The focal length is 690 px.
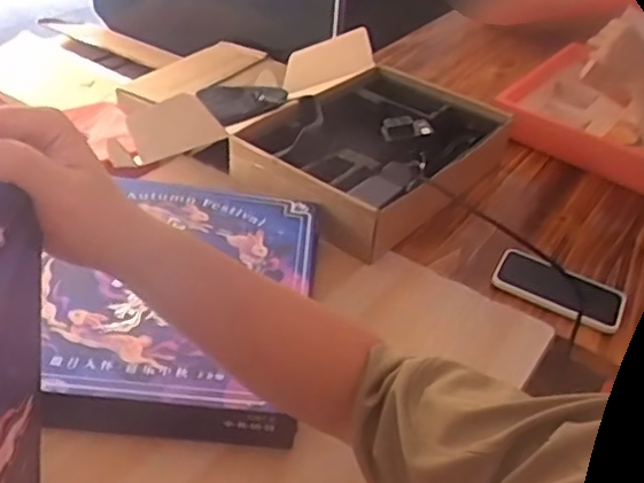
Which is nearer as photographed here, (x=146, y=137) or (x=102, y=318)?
(x=102, y=318)

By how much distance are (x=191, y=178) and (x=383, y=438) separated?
637 mm

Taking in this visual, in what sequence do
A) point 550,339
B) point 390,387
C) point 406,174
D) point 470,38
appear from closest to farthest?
point 390,387, point 550,339, point 406,174, point 470,38

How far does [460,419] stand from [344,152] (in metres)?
0.50

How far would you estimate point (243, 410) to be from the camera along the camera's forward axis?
59.5 centimetres

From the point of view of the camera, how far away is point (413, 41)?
3.653ft

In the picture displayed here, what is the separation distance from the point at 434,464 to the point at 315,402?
0.12 m

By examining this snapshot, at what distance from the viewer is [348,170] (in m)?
0.86

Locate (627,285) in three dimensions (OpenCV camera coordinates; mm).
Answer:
(347, 50, 780)

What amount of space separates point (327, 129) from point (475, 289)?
0.915 feet

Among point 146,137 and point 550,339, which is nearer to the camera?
point 550,339

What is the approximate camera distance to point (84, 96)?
83.21 inches

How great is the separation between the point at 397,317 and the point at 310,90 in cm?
46.1

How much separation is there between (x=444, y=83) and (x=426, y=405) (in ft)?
2.41

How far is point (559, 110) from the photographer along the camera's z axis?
995 mm

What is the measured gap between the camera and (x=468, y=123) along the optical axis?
3.001ft

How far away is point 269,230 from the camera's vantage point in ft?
2.54

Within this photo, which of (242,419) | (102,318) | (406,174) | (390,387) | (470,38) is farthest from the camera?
(470,38)

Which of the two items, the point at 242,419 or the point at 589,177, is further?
the point at 589,177

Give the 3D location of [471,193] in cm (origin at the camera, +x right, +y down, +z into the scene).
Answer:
(19.1, -6.2, 87.6)

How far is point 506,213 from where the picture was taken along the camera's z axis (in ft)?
2.86

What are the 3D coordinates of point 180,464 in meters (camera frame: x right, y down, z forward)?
(-0.124, 0.195, 0.601)

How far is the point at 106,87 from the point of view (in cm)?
205.3
